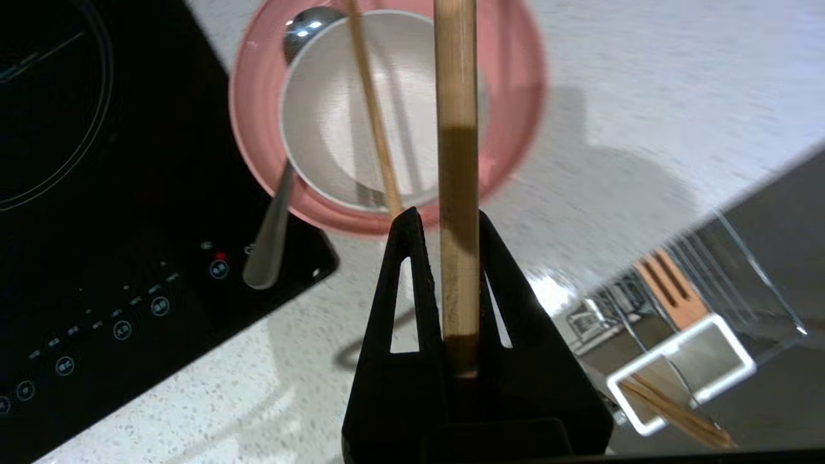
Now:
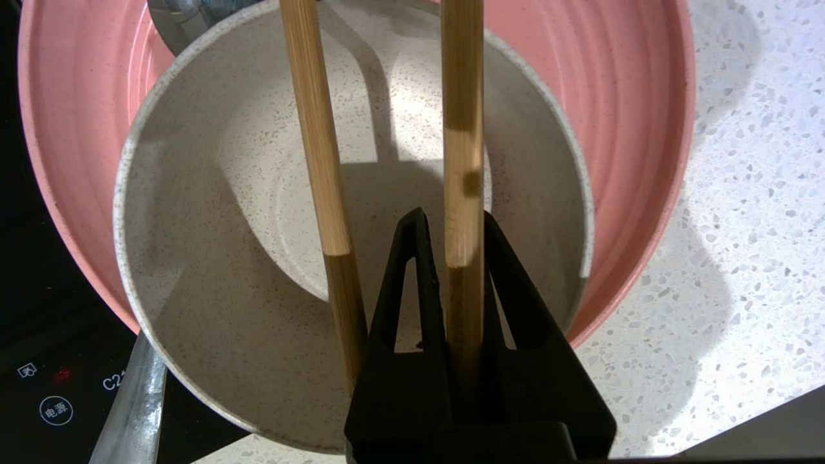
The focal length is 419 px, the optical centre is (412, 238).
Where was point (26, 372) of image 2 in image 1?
[205, 247]
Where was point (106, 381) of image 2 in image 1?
[246, 249]
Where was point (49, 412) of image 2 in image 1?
[215, 270]
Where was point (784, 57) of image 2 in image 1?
[601, 36]
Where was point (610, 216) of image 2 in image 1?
[520, 119]
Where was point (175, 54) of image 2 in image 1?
[295, 73]
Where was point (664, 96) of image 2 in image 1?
[531, 54]
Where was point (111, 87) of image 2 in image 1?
[264, 92]
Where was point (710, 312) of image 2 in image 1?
[601, 176]
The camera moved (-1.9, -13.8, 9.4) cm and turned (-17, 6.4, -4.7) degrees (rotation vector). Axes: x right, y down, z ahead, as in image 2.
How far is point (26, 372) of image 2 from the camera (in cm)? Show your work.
Match in image 1: (205, 247)
Lens distortion: small
With the camera's turn undone = (205, 247) rotated by (17, -6.4, 4.7) degrees = (137, 94)
Parallax in y = 94 − 372 = -278 px
Pixels from centre = 94 − 238 = -144 px
Depth = (focal length × move down − pixels from centre × move ahead) ÷ parallax = (419 × (-13.8) − (-144) × 9.4) ÷ (-278) = (-5782.2 − (-1353.6)) ÷ (-278) = -4428.6 ÷ (-278) = 15.9 cm
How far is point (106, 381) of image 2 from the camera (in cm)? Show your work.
Match in image 1: (246, 249)
Lens distortion: small
With the camera's turn undone = (246, 249) rotated by (17, -6.4, 4.7) degrees = (185, 101)
Parallax in y = 101 − 381 = -280 px
Pixels from centre = 101 − 238 = -137 px
Depth = (focal length × move down − pixels from centre × move ahead) ÷ parallax = (419 × (-13.8) − (-137) × 9.4) ÷ (-280) = (-5782.2 − (-1287.8)) ÷ (-280) = -4494.4 ÷ (-280) = 16.1 cm
